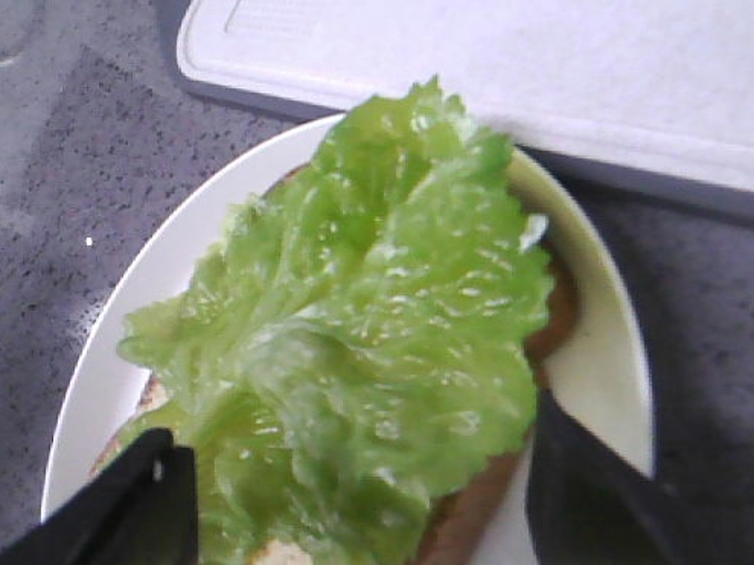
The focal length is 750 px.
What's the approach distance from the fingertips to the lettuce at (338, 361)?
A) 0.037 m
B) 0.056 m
A)
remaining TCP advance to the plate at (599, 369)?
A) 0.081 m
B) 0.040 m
B)
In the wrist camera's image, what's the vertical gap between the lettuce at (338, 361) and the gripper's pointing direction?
0.001 m up
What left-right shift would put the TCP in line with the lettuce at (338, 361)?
0.004 m to the left
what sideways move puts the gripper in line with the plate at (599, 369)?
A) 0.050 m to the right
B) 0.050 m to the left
A)
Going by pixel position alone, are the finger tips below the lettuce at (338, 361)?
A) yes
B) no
A)
